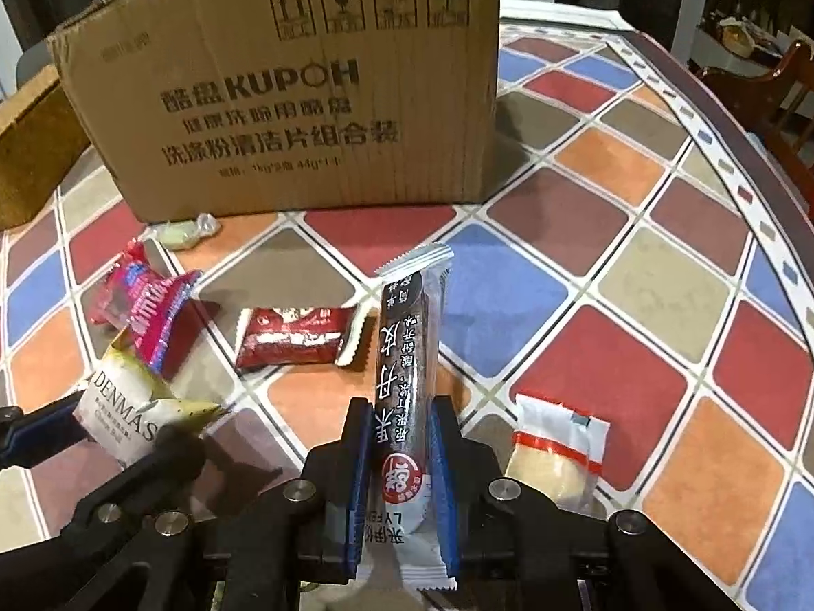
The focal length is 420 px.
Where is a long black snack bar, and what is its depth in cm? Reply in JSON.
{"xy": [413, 282], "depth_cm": 13.1}
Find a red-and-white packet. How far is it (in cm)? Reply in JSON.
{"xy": [558, 440], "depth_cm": 14.8}
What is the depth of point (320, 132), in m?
0.196
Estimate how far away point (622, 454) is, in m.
0.149
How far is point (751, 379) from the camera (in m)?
0.157
